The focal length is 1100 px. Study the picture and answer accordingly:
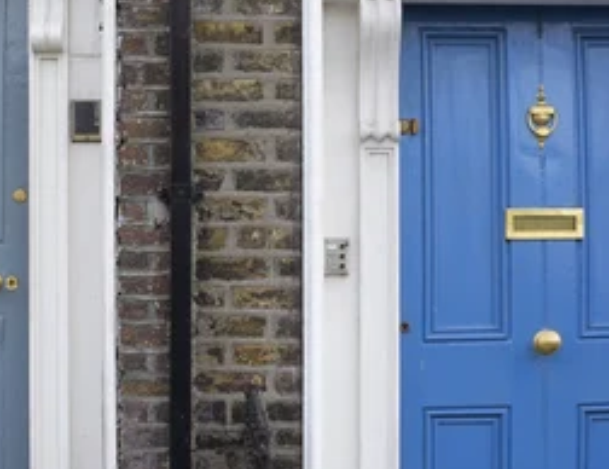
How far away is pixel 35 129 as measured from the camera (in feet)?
11.9

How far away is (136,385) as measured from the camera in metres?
3.57

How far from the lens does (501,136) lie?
13.0 ft

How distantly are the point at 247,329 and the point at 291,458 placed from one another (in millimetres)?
445

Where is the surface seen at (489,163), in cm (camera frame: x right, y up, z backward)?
(65, 26, -397)

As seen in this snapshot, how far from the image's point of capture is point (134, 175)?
3.54m

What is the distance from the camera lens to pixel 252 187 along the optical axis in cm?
360

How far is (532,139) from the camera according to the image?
3.98 m

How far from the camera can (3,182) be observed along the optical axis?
373cm

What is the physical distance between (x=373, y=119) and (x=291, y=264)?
1.95ft

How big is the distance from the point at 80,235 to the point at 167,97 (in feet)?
1.88

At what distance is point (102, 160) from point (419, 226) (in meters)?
1.14

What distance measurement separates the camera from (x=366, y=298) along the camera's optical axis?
12.7ft

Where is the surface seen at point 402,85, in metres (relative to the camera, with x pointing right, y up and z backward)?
(0.34, 0.53, -3.93)

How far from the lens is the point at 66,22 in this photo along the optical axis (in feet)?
12.0

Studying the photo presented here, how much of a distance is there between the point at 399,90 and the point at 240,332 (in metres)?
1.03

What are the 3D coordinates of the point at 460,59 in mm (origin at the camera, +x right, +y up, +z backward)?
(553, 627, -3969)

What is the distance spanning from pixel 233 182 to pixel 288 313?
462mm
